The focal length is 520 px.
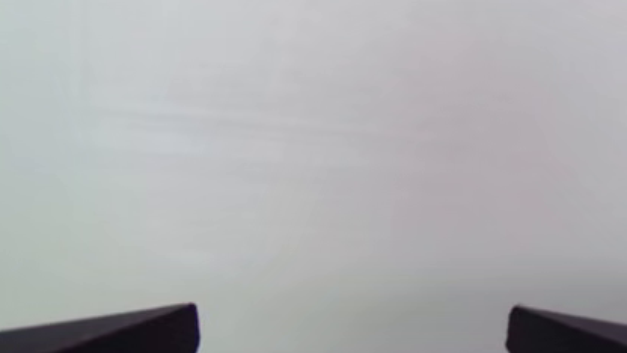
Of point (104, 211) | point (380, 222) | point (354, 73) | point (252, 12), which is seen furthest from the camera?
point (380, 222)

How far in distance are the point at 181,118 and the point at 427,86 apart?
0.511 ft

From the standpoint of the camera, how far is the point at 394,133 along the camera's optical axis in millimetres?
346

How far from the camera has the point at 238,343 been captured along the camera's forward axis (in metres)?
0.473

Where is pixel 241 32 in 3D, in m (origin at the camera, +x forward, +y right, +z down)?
(0.285, -0.041, -0.081)

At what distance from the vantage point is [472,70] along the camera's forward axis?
1.053ft

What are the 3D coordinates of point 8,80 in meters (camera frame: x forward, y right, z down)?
(0.276, -0.187, -0.058)

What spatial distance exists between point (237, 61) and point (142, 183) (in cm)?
11.0

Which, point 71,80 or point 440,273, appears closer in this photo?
point 71,80

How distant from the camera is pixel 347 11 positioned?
0.937ft

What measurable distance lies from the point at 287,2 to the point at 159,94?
0.307 feet

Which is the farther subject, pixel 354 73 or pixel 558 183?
pixel 558 183

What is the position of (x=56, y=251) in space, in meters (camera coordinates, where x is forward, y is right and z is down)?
(0.368, -0.200, 0.057)

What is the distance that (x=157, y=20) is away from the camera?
0.892 feet

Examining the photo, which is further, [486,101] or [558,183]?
[558,183]

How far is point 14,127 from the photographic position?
11.66 inches

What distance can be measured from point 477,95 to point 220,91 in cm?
16.7

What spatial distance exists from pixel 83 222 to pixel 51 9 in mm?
162

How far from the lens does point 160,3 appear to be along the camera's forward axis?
26.6 centimetres

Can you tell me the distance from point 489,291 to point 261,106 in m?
0.305

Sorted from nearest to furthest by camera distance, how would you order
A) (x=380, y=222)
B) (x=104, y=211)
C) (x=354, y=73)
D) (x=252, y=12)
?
(x=252, y=12)
(x=354, y=73)
(x=104, y=211)
(x=380, y=222)

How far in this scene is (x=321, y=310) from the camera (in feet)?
1.497

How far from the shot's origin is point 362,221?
15.50 inches
